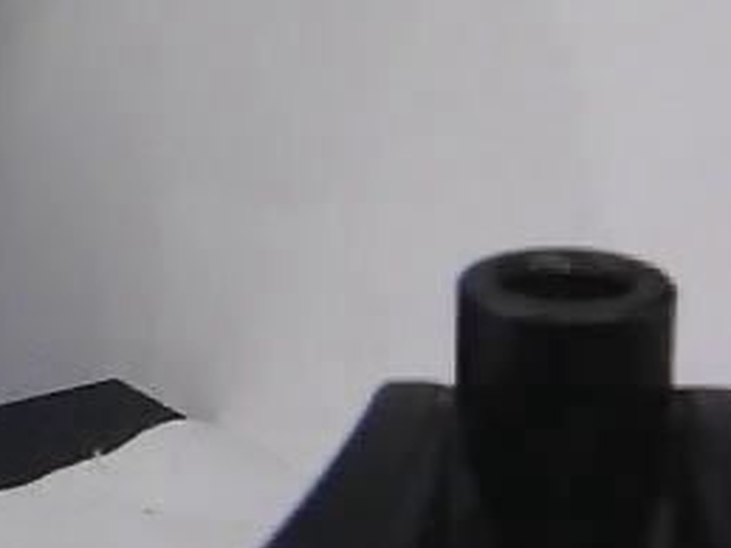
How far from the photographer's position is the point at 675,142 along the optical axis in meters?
0.67

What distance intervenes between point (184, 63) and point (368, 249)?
162mm

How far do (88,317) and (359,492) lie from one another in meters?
0.81

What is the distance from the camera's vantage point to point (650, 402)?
0.10 metres

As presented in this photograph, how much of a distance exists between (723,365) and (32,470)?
35.3 cm

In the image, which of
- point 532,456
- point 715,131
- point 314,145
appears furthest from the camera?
point 314,145

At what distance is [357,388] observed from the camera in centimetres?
78.8

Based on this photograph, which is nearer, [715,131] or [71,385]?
[715,131]

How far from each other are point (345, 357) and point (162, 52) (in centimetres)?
21.1

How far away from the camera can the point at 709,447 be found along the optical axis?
4.01 inches

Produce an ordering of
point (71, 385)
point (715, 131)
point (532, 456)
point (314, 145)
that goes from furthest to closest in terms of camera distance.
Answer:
point (71, 385), point (314, 145), point (715, 131), point (532, 456)

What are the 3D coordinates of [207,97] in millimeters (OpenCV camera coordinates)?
(-91, -103, 817)

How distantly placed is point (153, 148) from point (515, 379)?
2.477 ft

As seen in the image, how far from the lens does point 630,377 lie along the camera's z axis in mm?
104

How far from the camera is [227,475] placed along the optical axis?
77.9cm

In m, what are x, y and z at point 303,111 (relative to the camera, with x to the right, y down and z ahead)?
(-0.035, -0.091, 0.783)

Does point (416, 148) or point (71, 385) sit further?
point (71, 385)

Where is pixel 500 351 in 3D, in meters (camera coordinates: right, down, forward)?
(0.010, 0.006, 0.105)

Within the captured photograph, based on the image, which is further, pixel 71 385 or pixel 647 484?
pixel 71 385

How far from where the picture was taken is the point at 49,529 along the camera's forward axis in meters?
0.70

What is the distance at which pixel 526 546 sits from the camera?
106 mm

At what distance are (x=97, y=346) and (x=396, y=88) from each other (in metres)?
0.27

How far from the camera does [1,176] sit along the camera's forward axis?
0.91m
